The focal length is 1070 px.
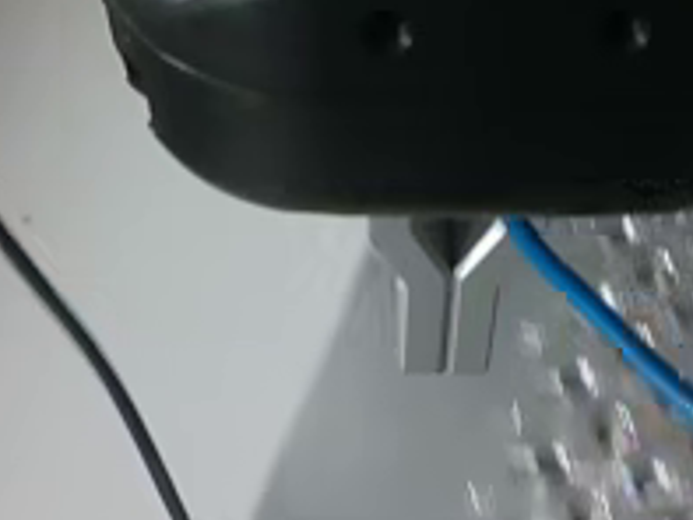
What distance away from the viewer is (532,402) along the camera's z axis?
0.23 meters

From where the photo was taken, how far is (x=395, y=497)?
0.23 metres

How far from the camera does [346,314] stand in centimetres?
25.9

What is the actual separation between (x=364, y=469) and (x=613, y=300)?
67 millimetres

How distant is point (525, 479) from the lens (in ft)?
0.72

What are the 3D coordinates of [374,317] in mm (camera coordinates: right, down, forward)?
(7, 14, 255)

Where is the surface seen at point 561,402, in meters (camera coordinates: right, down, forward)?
(0.046, 0.030, 0.226)

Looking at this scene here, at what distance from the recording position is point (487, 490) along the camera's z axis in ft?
0.72

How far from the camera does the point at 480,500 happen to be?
21.9 centimetres

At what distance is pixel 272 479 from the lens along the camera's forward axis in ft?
0.79

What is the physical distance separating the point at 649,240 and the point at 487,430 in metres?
0.06

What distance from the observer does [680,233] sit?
24.0cm

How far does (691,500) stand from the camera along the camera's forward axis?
0.20m

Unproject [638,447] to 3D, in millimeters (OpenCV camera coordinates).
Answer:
(59, 38, 214)
